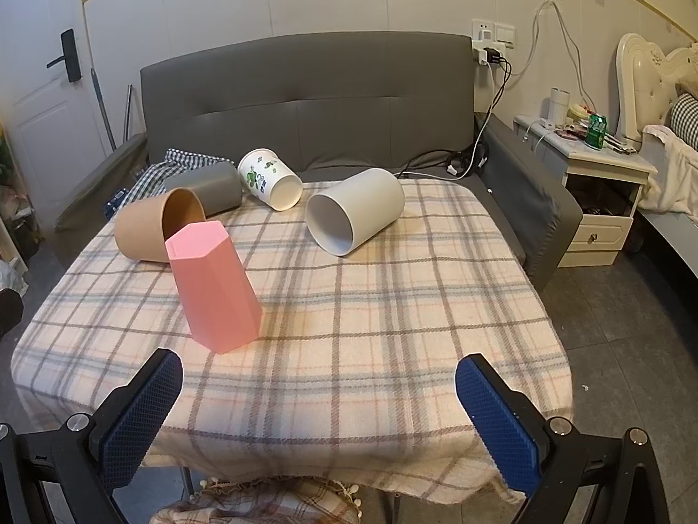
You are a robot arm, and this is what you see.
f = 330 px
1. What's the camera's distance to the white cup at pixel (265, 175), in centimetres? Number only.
42.1
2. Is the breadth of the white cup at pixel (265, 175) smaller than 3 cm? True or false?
False
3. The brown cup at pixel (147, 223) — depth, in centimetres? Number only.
31.7
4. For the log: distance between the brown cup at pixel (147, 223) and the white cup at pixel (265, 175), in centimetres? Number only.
17.0
